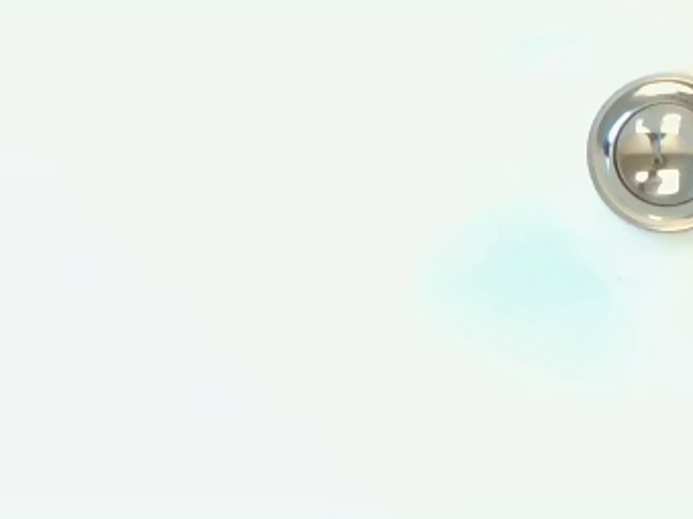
Can you see a drain? Return JSON. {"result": true}
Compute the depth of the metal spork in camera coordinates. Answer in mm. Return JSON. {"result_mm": null}
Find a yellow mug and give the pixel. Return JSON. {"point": null}
